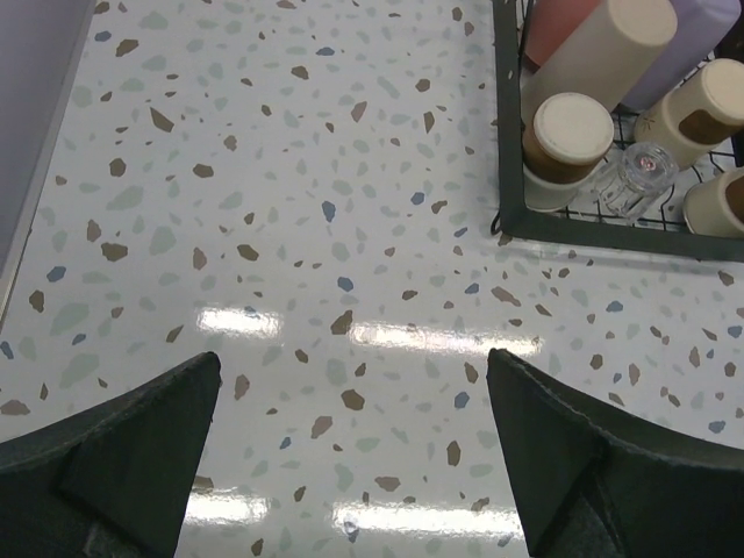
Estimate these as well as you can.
Query: How far apart are the fingertips and the beige cup at column 714, row 204?
Result: 438 mm.
